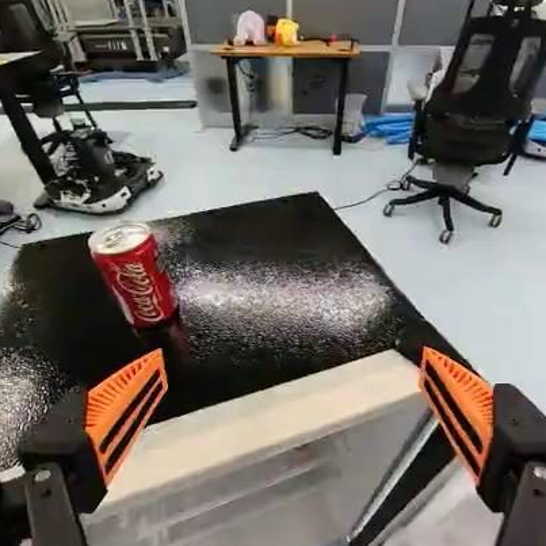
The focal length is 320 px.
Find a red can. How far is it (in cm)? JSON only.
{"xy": [123, 251], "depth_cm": 29.1}
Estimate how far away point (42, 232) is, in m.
1.89
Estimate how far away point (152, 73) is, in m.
4.64
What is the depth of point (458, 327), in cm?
136.5
